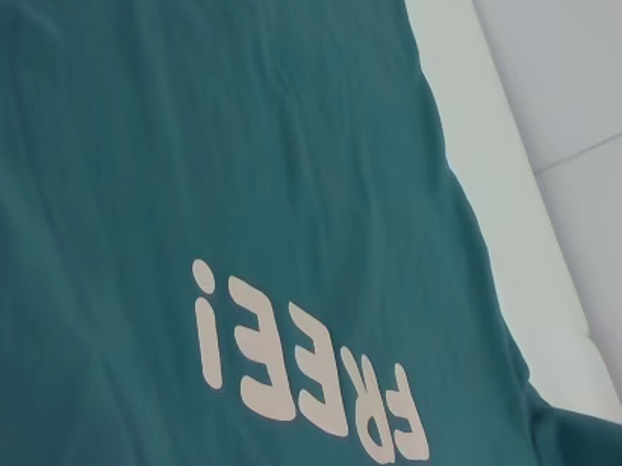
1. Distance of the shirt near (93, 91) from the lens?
About 31.6 centimeters
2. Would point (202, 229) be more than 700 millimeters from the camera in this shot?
No
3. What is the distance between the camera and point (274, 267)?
About 38.1 centimeters
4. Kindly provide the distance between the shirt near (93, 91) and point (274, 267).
About 10.9 centimeters
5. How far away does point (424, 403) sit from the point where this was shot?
About 45.9 centimeters
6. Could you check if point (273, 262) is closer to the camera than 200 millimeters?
No
